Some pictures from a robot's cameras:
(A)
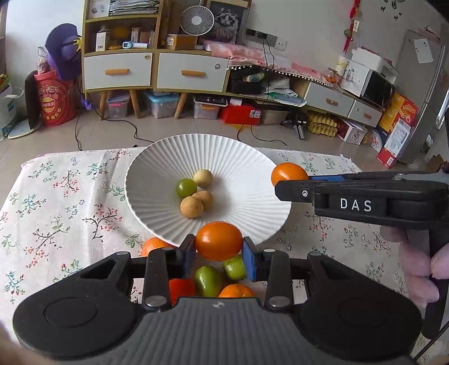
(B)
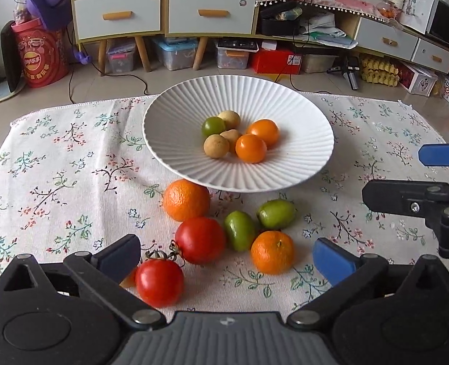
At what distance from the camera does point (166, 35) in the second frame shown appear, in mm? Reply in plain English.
I'd say 971 mm.
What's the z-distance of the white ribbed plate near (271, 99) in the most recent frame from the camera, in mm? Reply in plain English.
Somewhere near 338 mm.
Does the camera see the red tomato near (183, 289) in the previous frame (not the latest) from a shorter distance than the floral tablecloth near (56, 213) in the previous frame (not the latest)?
yes
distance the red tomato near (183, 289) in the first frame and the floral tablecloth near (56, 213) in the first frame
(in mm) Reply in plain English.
roughly 198 mm
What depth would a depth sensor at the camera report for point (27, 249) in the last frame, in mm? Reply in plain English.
Depth: 199 mm.
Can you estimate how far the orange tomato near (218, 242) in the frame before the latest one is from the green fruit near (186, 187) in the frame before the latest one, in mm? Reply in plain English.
Around 131 mm.
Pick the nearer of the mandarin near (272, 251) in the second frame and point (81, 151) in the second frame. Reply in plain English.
It's the mandarin near (272, 251) in the second frame.
